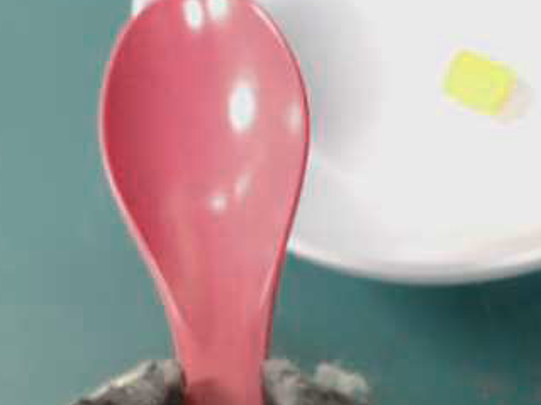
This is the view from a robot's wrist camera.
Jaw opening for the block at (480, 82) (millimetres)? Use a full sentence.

The physical width of the block at (480, 82) comes out to 13 mm.

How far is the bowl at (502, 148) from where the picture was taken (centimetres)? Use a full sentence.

The bowl at (502, 148) lies at roughly 28.6 cm from the camera.

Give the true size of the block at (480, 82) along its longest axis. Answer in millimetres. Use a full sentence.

The physical length of the block at (480, 82) comes to roughly 19 mm.

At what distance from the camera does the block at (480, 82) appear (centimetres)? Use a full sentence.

The block at (480, 82) sits 27.9 cm from the camera.

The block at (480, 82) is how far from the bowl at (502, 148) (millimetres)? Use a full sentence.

The distance from the bowl at (502, 148) to the block at (480, 82) is 19 mm.

